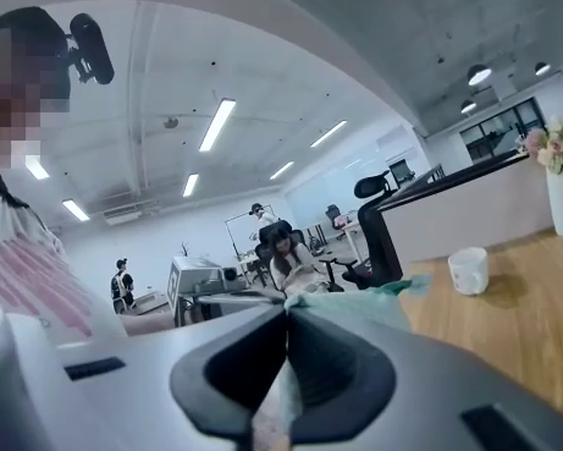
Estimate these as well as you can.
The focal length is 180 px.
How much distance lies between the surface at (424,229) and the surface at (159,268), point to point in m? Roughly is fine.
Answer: 5.5 meters.
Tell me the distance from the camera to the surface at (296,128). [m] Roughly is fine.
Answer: 4.7 meters.
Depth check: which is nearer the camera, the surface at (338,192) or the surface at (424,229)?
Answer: The surface at (424,229).
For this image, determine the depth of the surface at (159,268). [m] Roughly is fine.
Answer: 4.4 meters.
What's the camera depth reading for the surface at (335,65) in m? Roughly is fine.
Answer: 1.2 meters.
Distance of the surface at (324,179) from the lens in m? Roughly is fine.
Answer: 5.4 meters.
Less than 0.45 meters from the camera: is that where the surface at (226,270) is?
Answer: Yes.
